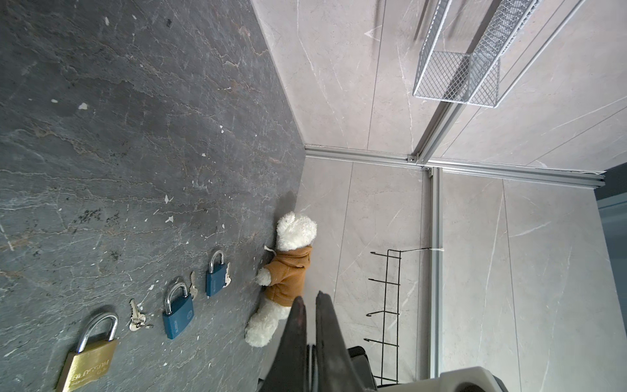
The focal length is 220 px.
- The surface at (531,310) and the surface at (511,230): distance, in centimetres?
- Around 20.8 cm, point to point.
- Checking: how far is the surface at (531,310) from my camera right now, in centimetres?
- Roughly 61.5 cm.
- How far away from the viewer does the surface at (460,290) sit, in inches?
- It's 25.8 in away.
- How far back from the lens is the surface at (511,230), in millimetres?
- It's roughly 686 mm from the lens.
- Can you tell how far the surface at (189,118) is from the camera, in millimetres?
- About 273 mm from the camera.
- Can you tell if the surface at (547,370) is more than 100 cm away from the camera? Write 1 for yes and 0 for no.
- 0
